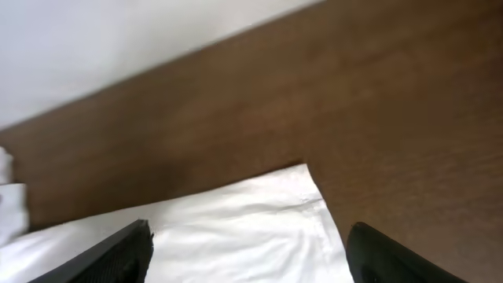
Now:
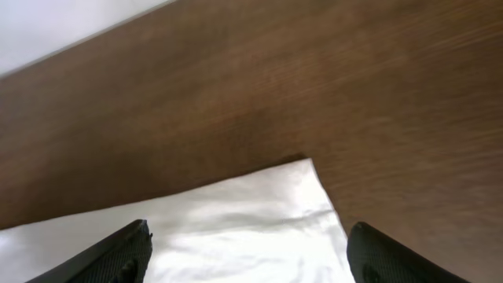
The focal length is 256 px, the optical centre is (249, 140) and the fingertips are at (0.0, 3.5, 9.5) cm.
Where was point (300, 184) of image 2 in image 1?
[299, 181]
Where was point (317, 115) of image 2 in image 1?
[310, 132]
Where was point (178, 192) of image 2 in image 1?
[204, 191]
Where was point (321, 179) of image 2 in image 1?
[313, 178]
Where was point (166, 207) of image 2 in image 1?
[190, 202]
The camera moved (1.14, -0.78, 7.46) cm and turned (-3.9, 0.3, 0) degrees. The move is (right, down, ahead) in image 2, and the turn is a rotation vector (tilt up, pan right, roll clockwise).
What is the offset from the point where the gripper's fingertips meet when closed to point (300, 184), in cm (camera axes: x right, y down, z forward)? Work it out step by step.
In image 1: (299, 181)
Lens distortion: small
Corrected for the turn = (299, 181) rotated by (3.9, -0.3, 0) degrees = (297, 163)
Disparity in y = 163 - 184 = -21 px
Pixels from centre = 163 - 140 = 23 px
Depth = (focal length * move down - pixels from centre * move ahead) / disparity = (256 * (-0.78) - 23 * 7.46) / (-21) = (-199.68 - 171.58) / (-21) = -371.26 / (-21) = 17.7 cm
Right of the camera = (x - centre x) * depth / focal length = (300 - 249) * 17.7 / 256 = 3.5 cm
Down from the camera = (y - centre y) * depth / focal length = (184 - 140) * 17.7 / 256 = 3.0 cm
Offset = (right, down, depth) - fingertips = (3.5, 3.0, 17.7) - (0.0, 3.5, 9.5) = (3.5, -0.5, 8.2) cm
Would closing now pinch that exact spot? no
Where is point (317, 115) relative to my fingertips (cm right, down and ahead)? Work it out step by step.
In image 1: (310, 132)
Lens distortion: small
Corrected for the turn = (310, 132) rotated by (3.9, -0.3, 0) degrees = (309, 115)
Disparity in x = 309 - 317 = -8 px, too small to triangulate
Depth ~ 19.0 cm
Right of the camera = (x - centre x) * depth / focal length = (317 - 249) * 19.0 / 256 = 5.0 cm
Down from the camera = (y - centre y) * depth / focal length = (115 - 140) * 19.0 / 256 = -1.9 cm
Offset = (right, down, depth) - fingertips = (5.0, -1.9, 19.0) - (0.0, 3.5, 9.5) = (5.0, -5.4, 9.5) cm
Would closing now pinch that exact spot? no
